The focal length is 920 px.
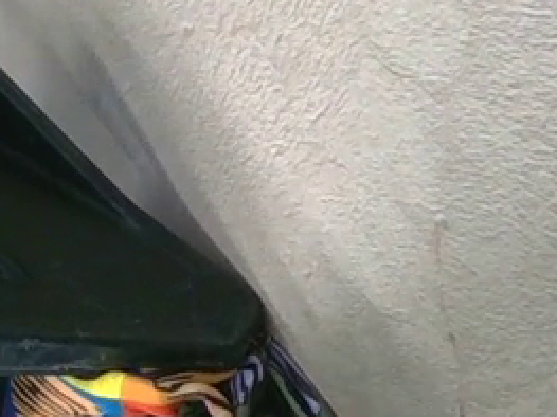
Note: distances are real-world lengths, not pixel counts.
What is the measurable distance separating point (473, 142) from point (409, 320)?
0.096ft

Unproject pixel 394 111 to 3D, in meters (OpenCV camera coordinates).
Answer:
(0.013, -0.011, 0.107)

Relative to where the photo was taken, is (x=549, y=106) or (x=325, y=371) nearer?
(x=549, y=106)

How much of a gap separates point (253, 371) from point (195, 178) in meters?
0.03

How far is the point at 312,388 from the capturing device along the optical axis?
0.473ft

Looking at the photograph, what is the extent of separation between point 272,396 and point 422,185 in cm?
5.5

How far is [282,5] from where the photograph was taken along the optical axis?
117 mm

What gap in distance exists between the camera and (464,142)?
100mm

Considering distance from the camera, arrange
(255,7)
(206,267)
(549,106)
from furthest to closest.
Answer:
(206,267)
(255,7)
(549,106)

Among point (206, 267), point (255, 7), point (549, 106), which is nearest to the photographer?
point (549, 106)

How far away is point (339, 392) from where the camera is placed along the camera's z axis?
0.451 ft

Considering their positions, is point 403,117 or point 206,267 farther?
point 206,267

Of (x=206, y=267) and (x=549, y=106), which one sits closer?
(x=549, y=106)

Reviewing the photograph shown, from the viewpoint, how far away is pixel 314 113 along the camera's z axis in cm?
11.9

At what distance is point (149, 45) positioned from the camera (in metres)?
0.15

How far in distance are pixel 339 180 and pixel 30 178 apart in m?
0.05

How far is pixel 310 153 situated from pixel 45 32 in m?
0.08

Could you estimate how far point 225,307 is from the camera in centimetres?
14.2

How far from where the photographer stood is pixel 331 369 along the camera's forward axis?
0.451ft

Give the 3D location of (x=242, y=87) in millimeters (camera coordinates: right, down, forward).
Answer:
(-5, -17, 131)

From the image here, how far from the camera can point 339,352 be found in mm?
134

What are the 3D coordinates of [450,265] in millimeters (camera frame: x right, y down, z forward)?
(20, 7, 109)

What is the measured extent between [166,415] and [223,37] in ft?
0.19
